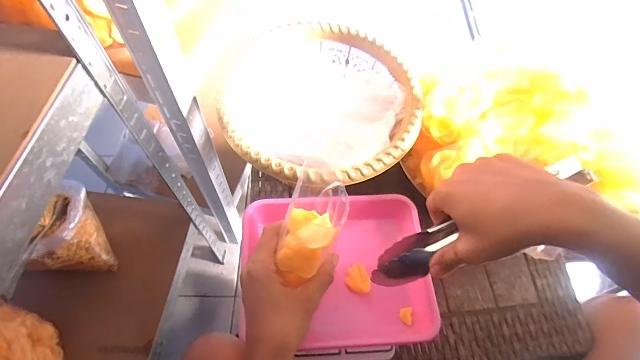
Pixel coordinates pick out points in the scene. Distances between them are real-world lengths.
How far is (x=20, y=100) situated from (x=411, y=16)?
147.6 centimetres

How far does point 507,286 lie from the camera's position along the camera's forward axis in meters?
0.491

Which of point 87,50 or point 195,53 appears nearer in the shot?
point 87,50

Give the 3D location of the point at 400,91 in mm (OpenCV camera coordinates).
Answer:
(117, -129, 512)

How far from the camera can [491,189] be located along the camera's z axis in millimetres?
275

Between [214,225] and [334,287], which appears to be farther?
[214,225]

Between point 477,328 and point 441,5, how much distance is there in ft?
4.630

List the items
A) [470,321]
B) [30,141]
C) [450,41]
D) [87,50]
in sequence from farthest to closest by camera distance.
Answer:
[450,41], [470,321], [87,50], [30,141]

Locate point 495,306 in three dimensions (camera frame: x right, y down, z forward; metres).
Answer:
(0.235, 0.170, 0.474)

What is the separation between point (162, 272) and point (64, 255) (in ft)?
0.523

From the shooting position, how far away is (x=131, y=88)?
0.460m

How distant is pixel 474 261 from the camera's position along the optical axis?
28.5cm

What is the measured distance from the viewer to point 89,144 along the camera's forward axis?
0.734 meters

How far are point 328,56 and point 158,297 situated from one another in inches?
20.05

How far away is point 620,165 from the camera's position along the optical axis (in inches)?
15.48

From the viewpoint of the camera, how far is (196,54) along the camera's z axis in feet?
1.586

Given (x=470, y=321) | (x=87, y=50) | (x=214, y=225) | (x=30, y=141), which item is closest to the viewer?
(x=30, y=141)

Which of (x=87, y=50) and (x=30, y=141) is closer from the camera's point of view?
(x=30, y=141)

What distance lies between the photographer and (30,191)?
0.940ft

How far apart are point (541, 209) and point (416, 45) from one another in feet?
4.583

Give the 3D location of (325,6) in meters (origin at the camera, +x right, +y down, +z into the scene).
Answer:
(0.020, -0.695, 1.417)

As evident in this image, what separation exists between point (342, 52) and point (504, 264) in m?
0.399

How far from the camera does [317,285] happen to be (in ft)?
1.120
